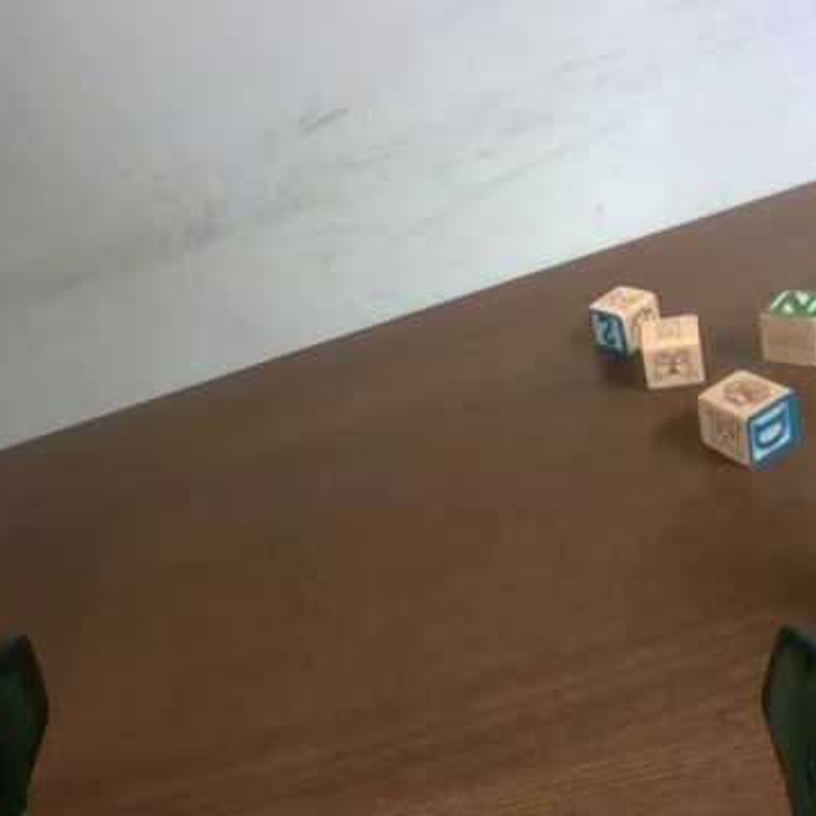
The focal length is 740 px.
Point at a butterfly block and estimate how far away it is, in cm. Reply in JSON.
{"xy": [799, 318], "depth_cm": 38.1}
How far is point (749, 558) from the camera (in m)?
0.302
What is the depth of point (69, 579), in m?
0.455
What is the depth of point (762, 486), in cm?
33.2
